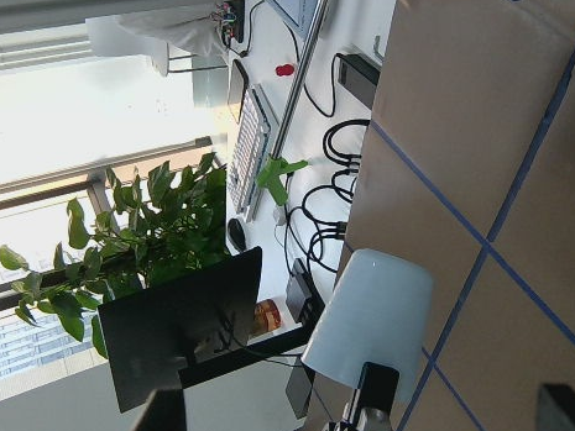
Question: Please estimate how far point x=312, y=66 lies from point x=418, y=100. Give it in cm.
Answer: Just about 41.7 centimeters.

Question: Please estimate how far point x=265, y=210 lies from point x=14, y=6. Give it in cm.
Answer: Just about 104.5 centimeters.

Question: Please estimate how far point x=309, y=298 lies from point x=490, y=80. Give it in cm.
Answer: Just about 82.3 centimeters.

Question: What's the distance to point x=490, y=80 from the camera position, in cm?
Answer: The camera is 54.0 centimeters from point x=490, y=80.

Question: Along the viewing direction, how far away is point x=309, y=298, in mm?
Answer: Roughly 1287 millimeters.

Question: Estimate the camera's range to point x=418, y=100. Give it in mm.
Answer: Around 649 millimeters.

